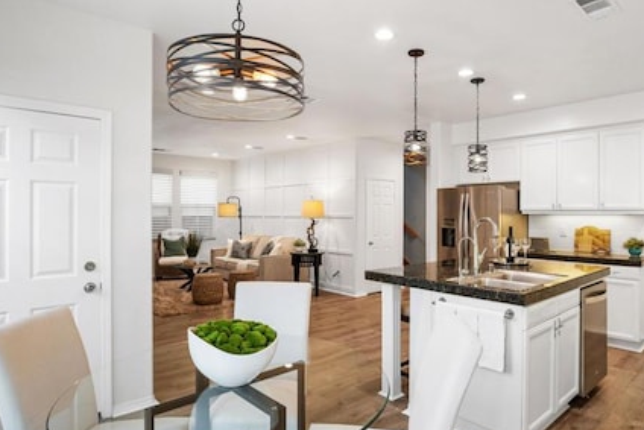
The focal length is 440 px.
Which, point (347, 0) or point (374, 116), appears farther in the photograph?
point (374, 116)

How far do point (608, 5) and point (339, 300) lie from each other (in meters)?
5.31

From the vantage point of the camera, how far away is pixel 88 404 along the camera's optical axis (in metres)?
1.88

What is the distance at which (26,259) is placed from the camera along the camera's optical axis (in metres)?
2.67

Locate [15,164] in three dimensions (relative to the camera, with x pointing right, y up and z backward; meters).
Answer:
(-1.75, 0.29, -2.63)

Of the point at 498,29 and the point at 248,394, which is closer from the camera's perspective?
the point at 248,394

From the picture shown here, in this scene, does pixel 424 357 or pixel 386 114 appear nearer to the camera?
pixel 424 357

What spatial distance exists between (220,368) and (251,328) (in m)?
0.19

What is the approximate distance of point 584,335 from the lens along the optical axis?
2929mm

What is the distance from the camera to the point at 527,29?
292 cm

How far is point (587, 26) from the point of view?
2826 mm

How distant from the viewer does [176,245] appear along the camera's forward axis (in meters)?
8.83

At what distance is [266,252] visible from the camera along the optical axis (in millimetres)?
7788

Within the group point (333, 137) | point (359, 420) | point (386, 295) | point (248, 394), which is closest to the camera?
point (248, 394)

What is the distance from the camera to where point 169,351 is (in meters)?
4.27

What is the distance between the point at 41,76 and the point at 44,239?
961 millimetres

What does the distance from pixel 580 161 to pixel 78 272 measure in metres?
4.93

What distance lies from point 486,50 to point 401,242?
474cm

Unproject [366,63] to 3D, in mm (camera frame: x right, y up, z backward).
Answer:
(387, 1274, -3634)

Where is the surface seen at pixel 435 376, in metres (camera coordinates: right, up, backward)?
(0.43, -0.60, -1.61)

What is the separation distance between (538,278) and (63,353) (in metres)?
2.88

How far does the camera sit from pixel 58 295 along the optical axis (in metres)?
2.76

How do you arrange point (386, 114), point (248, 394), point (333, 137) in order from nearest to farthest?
point (248, 394) → point (386, 114) → point (333, 137)
